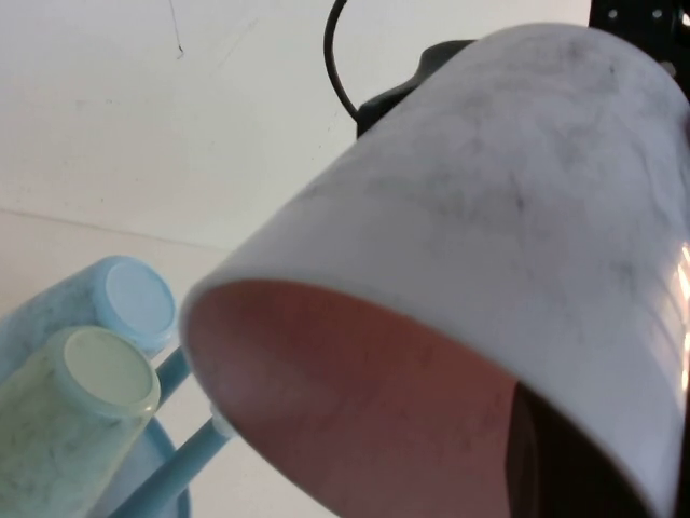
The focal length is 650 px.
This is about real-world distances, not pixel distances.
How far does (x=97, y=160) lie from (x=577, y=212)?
53.5cm

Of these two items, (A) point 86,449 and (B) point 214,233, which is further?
(B) point 214,233

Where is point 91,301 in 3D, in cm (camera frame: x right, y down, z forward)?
(-12.3, 1.7, 32.1)

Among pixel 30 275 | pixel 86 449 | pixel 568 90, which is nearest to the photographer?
pixel 568 90

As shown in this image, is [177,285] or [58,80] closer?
[58,80]

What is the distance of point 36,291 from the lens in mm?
531

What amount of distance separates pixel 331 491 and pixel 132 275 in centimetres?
22.9

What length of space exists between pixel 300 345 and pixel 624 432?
0.083 m

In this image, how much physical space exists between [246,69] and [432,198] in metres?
0.508

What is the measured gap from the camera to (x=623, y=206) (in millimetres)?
100

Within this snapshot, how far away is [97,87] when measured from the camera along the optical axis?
0.510 meters

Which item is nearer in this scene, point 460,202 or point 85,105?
point 460,202

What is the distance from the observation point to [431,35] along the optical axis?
633mm

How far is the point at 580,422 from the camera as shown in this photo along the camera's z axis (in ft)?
0.241

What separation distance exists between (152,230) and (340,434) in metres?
0.550

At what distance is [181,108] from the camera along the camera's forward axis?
1.849 feet

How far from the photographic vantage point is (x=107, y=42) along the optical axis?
1.588 ft

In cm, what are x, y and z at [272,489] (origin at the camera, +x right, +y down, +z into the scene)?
(-5.7, 18.6, 54.8)

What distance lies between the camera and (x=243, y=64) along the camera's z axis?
1.835 feet

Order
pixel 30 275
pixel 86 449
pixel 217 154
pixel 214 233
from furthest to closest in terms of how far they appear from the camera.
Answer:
1. pixel 214 233
2. pixel 217 154
3. pixel 30 275
4. pixel 86 449

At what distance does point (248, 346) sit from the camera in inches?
5.42

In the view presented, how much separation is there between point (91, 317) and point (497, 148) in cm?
26.6

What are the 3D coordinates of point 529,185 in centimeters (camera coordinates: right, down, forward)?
(2.8, -1.2, 9.7)
